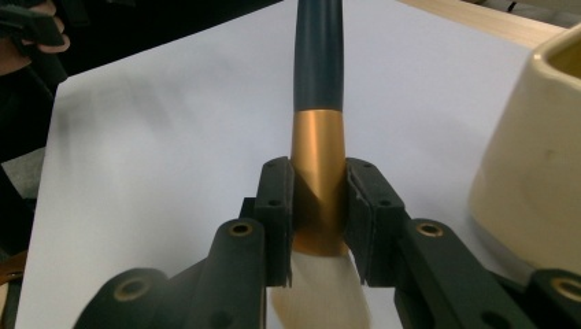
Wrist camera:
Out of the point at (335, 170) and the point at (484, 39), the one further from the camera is the point at (484, 39).
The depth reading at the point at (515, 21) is 376 mm.
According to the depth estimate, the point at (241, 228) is 68 mm from the camera.
